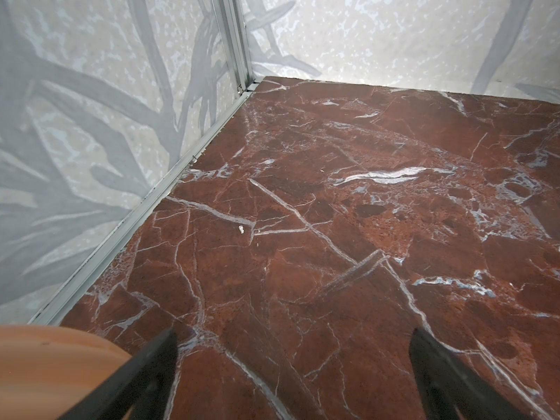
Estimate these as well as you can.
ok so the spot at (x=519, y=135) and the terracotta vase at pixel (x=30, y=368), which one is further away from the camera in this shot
The spot at (x=519, y=135)
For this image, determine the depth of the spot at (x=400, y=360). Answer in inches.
5.7 in
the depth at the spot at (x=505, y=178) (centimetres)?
22.1 cm
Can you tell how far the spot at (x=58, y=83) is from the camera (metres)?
0.227 m
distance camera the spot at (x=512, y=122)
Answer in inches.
10.7 in
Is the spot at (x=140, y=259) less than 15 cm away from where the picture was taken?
No
